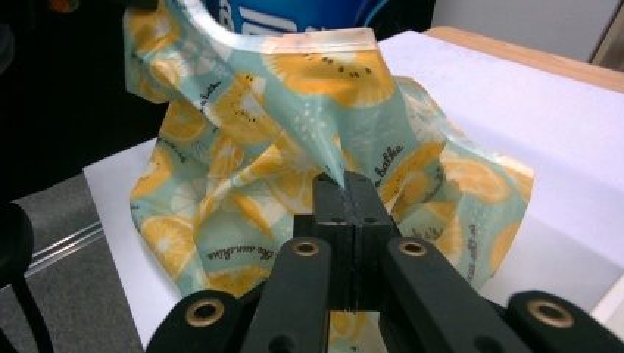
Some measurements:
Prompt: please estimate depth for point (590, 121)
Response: 12.3 inches

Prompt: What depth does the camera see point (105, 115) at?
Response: 44.2 inches

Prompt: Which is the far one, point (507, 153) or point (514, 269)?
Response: point (507, 153)

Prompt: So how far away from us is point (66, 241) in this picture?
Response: 44.0 inches

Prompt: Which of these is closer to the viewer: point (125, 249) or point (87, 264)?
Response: point (125, 249)

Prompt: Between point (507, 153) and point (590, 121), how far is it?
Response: 4.1 inches

